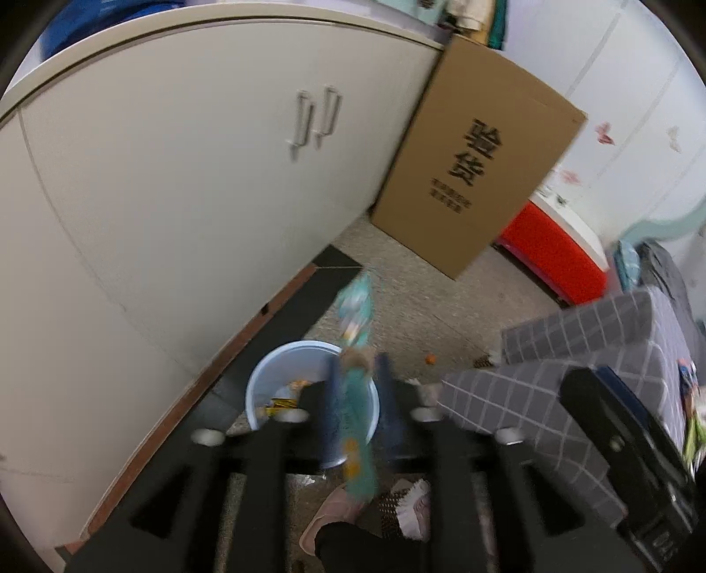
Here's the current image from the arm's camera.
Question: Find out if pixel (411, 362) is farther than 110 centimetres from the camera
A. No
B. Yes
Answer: A. No

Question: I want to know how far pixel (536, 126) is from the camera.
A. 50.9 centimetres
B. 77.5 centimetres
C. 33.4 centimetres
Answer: A. 50.9 centimetres

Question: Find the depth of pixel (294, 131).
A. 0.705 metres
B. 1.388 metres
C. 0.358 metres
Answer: C. 0.358 metres

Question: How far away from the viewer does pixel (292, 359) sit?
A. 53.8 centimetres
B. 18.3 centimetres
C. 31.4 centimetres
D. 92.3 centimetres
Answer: A. 53.8 centimetres

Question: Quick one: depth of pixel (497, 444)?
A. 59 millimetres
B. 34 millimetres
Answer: A. 59 millimetres

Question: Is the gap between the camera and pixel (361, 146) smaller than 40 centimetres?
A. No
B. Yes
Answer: A. No

